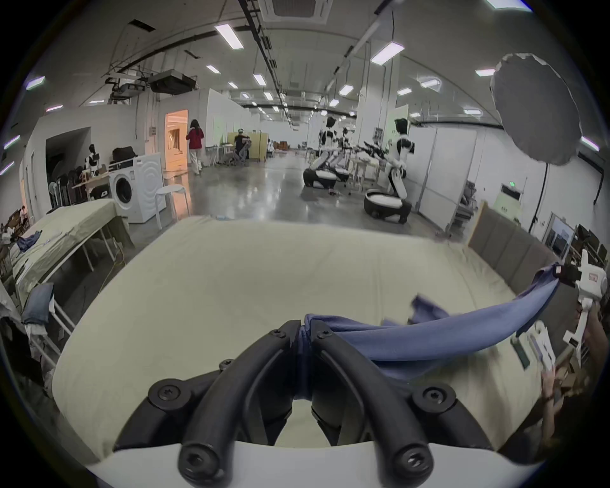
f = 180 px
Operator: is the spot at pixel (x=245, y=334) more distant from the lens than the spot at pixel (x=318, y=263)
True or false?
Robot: False
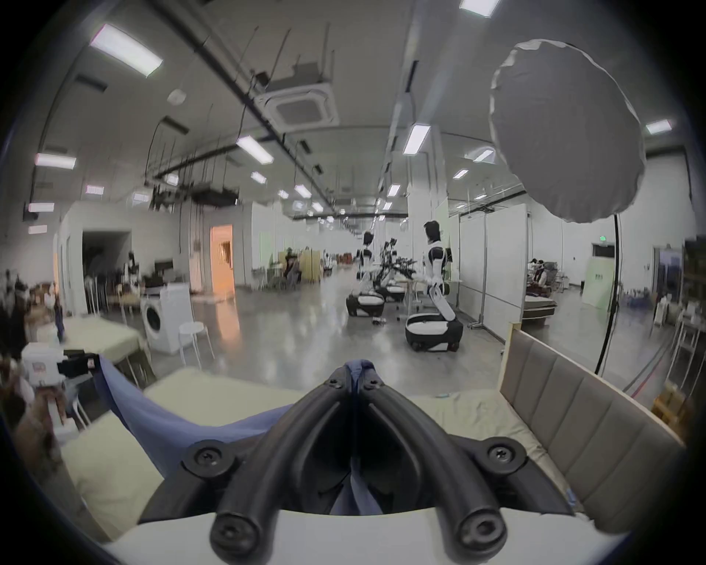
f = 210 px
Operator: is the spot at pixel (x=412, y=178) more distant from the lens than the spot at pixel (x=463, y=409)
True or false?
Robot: True
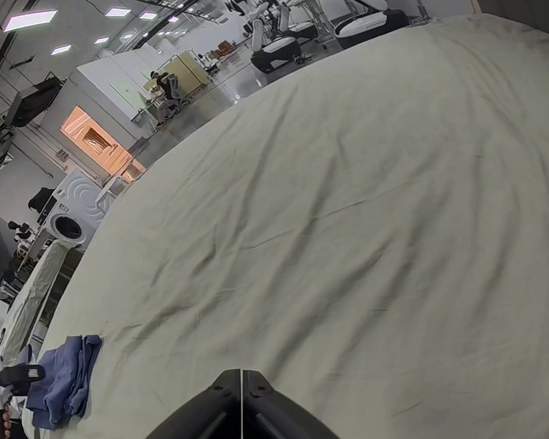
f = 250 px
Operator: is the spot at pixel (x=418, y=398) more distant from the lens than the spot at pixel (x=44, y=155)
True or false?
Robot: False
